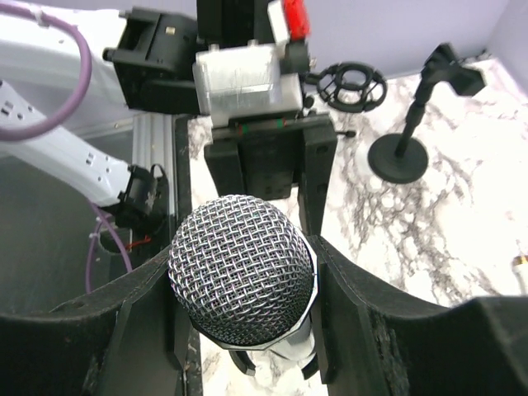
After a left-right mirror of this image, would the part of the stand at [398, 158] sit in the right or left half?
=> left
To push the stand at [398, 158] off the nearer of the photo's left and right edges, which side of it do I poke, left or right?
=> left
